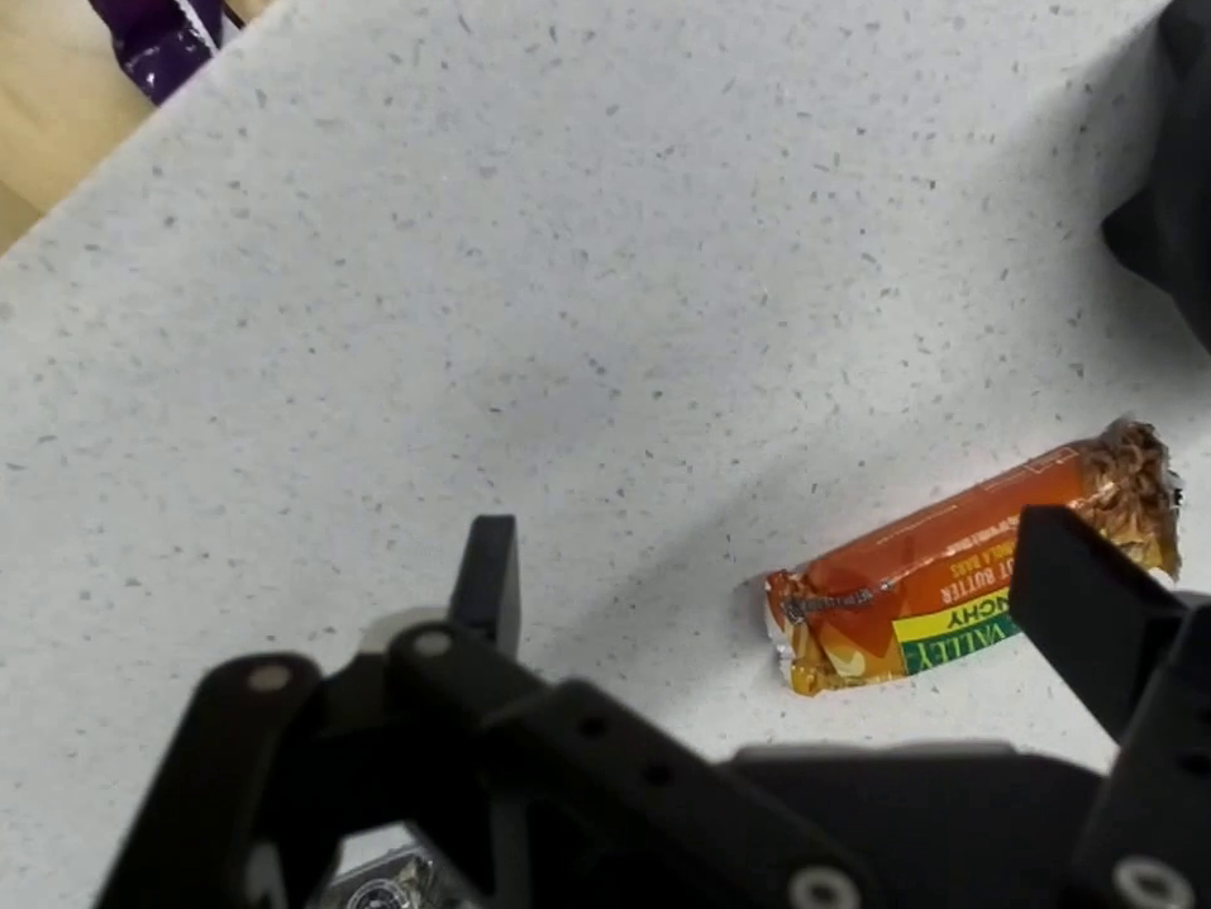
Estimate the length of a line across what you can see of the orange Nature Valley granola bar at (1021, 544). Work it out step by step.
Physical size ≈ 12.5 cm
Opposite edges: (772, 638), (1181, 485)
Size in the image = √((1181 - 772)² + (638 - 485)²) = 437 px
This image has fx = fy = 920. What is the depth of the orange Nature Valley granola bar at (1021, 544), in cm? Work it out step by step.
Distance = focal length × physical size / size in the image = 920 × 12.5 / 437 = 26.3 cm
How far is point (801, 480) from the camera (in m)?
0.266
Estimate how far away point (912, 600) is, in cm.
26.3
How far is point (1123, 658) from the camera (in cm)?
12.6
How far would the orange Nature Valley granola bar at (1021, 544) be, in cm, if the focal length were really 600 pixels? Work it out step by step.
Distance = focal length × physical size / size in the image = 600 × 12.5 / 437 = 17.2 cm
